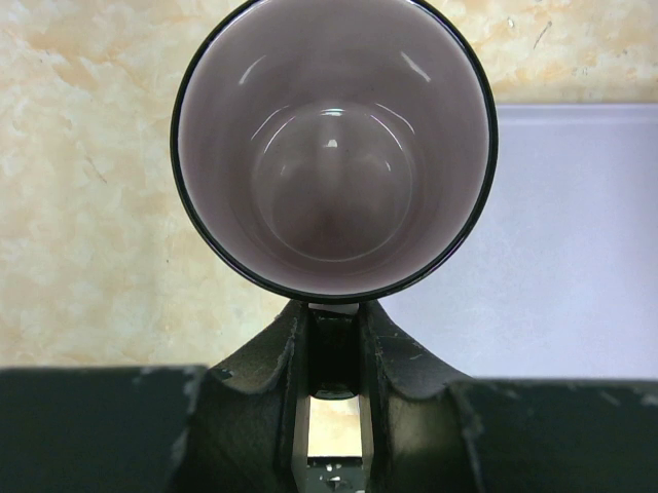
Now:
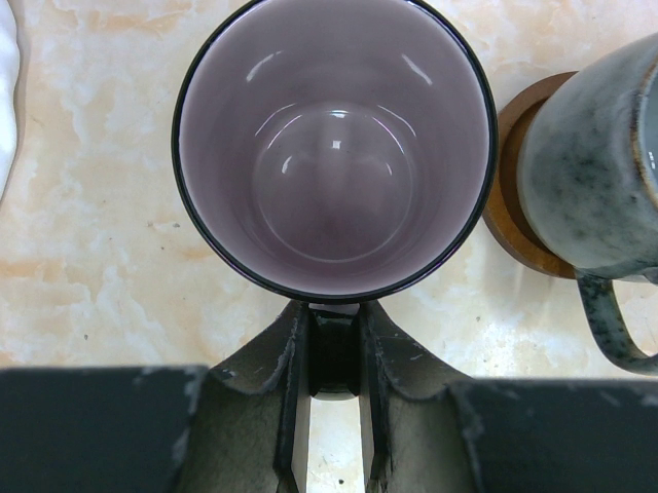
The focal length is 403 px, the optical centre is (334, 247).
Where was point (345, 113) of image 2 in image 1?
moved
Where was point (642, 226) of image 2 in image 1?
out of view
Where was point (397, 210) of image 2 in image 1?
moved
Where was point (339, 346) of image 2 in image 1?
moved
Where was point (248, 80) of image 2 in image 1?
moved
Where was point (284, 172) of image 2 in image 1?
moved
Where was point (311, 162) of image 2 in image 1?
moved
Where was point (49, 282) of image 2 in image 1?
out of view
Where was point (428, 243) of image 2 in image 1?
moved
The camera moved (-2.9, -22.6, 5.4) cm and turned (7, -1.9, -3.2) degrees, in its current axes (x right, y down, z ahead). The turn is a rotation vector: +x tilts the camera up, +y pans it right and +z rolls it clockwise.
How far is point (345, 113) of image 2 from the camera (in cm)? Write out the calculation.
Match in image 1: it moved, so can't triangulate
Depth ≈ 15.6 cm
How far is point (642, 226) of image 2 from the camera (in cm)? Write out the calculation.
Match in image 1: out of view, so can't triangulate
Depth ≈ 12.9 cm
